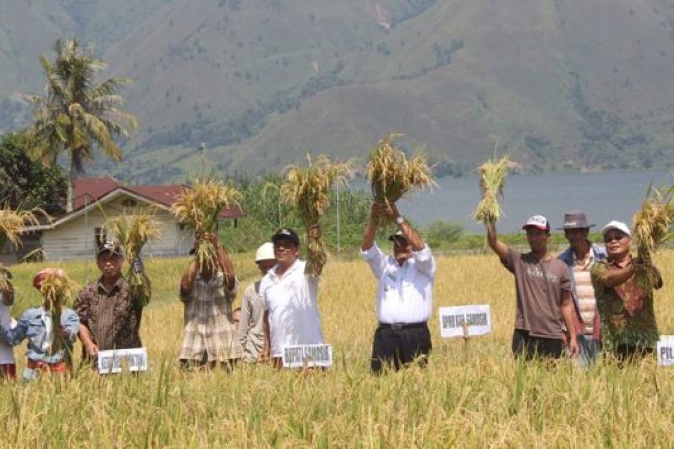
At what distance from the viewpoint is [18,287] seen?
29.6 m

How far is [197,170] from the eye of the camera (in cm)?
858

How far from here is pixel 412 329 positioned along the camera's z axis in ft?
28.3

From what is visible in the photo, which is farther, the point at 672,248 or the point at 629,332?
the point at 672,248

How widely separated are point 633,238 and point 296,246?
2.48 m

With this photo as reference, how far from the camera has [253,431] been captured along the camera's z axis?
18.7 ft

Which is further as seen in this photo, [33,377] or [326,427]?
[33,377]

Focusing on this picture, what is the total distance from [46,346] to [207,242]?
137 centimetres

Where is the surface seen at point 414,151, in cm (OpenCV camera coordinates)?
(61, -58, 912)

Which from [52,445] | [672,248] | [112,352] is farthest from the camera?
[672,248]

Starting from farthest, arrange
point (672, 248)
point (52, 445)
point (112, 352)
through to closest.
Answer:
point (672, 248), point (112, 352), point (52, 445)

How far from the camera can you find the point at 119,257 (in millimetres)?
8453

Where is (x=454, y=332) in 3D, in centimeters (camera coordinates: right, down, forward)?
(95, 87, 935)

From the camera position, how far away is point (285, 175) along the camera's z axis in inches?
356

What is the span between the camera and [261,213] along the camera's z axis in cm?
5697

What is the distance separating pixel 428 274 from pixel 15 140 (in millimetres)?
46551

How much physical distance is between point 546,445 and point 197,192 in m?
3.91

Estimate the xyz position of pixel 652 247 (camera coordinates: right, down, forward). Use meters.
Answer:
(2.18, 0.16, 7.99)

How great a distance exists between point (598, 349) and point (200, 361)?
3143mm

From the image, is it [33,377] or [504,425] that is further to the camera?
[33,377]

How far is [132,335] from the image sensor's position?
28.2ft

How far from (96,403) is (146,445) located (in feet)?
3.20

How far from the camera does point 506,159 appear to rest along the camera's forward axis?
8875mm
